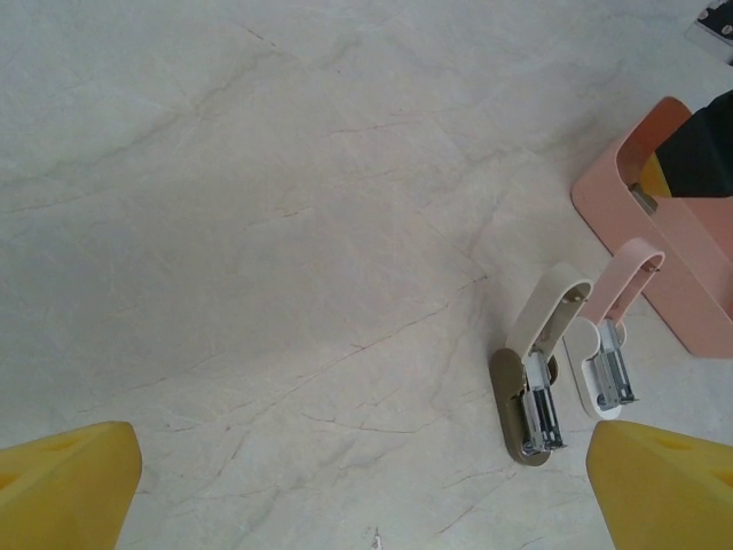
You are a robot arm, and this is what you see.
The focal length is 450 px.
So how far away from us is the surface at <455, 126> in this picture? ~12.1 inches
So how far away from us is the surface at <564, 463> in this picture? ~10.4 inches
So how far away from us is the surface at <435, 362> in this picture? ~9.8 inches
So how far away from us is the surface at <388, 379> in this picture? ~9.3 inches
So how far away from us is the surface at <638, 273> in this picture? ~10.0 inches
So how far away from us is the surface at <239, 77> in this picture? ~9.9 inches
